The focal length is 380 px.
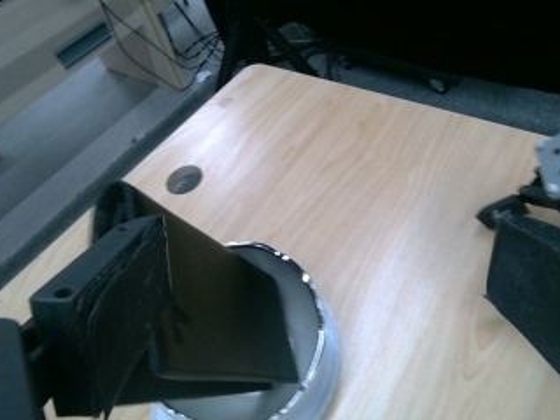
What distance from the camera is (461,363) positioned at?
0.993ft

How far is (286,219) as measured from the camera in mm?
424

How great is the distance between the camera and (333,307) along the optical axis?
1.157 ft

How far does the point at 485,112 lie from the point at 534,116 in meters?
0.15

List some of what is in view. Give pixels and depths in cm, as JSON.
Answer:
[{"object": "white round container", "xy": [315, 368], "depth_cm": 25.4}, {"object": "dark flat card", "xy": [224, 307], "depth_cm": 21.5}]

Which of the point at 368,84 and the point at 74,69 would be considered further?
the point at 368,84

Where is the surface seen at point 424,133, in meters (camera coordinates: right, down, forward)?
(0.177, -0.093, 0.459)

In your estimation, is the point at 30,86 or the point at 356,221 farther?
the point at 30,86

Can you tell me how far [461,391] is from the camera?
29.1 cm

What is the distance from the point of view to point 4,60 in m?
1.13

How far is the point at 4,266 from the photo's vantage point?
4.153 feet

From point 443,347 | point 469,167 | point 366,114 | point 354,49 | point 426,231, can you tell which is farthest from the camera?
point 354,49

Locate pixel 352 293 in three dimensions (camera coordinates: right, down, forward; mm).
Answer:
(69, 78, 356)

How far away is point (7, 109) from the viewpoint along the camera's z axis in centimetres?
118.0

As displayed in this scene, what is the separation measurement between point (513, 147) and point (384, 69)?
1.21 meters

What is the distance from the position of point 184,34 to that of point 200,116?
5.275ft

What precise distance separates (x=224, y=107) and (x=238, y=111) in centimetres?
2.7

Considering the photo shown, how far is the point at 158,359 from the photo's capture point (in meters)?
0.14
